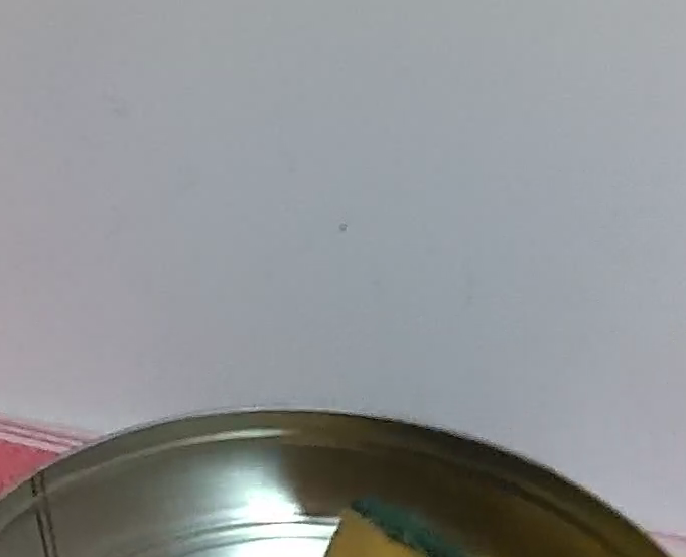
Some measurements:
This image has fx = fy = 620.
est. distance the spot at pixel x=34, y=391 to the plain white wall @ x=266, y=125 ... 23.0 cm
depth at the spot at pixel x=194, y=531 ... 25.7 cm
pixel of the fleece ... Not in view
